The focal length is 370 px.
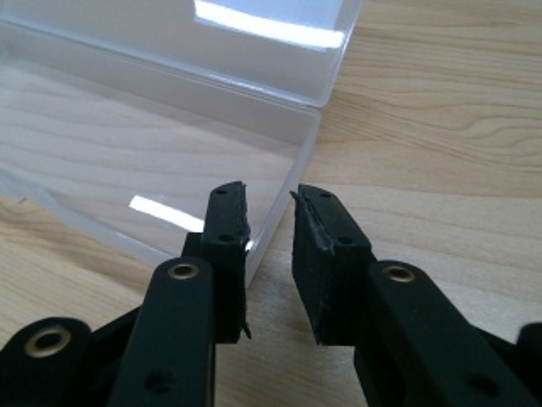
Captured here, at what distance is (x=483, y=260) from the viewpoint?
4.90 inches

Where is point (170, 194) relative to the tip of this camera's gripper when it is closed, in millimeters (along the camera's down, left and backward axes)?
(-10, 34, -13)

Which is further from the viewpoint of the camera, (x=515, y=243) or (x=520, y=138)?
(x=520, y=138)

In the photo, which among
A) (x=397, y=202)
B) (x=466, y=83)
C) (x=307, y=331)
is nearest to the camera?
(x=307, y=331)

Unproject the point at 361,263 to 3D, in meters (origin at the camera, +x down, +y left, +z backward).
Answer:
(0.012, -0.018, -0.075)

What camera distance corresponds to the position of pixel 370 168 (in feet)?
0.470

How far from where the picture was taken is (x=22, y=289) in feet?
0.378

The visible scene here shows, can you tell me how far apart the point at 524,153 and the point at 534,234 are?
0.117 feet

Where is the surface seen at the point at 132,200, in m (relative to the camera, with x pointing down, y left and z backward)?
(-0.001, 0.050, -0.128)

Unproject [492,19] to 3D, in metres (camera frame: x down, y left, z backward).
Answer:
(-0.092, -0.110, -0.193)

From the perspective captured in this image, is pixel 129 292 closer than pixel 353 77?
Yes

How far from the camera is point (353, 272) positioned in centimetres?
7.6

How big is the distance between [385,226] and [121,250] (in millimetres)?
91

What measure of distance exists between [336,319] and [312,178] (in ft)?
0.228

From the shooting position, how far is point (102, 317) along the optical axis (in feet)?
0.362

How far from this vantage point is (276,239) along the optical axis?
11.4cm

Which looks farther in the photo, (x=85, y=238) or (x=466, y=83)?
(x=466, y=83)

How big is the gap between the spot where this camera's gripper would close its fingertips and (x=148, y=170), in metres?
0.053

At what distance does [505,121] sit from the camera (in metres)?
0.157

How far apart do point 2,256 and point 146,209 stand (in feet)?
0.176

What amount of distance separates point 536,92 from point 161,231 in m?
0.165

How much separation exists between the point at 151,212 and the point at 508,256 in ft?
0.387

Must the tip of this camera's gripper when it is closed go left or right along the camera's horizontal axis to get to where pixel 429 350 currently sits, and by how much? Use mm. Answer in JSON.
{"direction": "right", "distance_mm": 24}

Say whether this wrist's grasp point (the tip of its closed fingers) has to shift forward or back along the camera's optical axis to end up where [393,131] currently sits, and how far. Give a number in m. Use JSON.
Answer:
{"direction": "forward", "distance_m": 0.041}

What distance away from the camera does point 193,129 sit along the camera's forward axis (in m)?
0.148

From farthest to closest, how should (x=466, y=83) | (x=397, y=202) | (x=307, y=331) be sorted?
(x=466, y=83) > (x=397, y=202) > (x=307, y=331)

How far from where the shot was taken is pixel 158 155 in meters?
0.139
